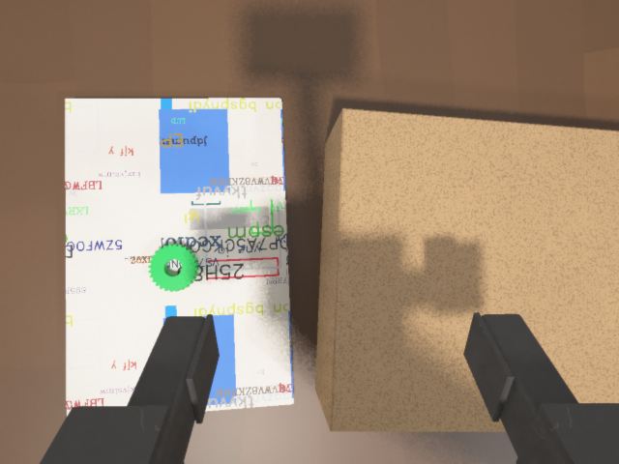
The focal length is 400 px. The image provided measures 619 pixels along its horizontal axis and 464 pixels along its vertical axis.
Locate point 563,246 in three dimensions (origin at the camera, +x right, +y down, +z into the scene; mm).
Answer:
(126, 7, 201)

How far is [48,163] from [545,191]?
27.5 cm

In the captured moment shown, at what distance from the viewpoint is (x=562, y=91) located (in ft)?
0.90

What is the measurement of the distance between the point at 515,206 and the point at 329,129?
11.8 cm

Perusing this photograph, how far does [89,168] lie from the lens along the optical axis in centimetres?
22.9

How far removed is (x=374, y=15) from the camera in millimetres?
264

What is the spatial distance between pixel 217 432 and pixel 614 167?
0.26 meters

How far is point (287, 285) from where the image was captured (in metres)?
0.24

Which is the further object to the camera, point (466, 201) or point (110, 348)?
point (110, 348)

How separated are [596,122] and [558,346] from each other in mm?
170

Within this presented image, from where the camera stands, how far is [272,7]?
0.26 meters

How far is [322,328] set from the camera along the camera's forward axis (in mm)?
225

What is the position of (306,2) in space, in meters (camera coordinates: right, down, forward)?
(-0.002, -0.148, 0.260)

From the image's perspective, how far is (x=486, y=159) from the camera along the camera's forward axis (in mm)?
200

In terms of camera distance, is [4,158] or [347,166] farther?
[4,158]

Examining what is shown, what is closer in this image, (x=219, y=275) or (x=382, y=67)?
(x=219, y=275)

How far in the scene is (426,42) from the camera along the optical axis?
267mm
